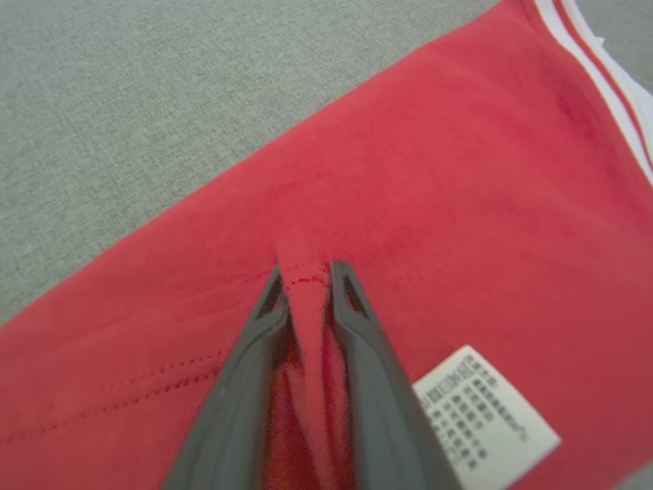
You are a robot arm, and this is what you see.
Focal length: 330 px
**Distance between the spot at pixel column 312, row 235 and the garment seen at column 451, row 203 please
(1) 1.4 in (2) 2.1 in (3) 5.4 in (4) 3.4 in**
2

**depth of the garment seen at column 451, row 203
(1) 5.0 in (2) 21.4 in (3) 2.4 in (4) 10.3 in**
1

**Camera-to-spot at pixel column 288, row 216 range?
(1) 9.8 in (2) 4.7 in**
2

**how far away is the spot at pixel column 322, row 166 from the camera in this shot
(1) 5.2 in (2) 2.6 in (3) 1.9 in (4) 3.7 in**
1

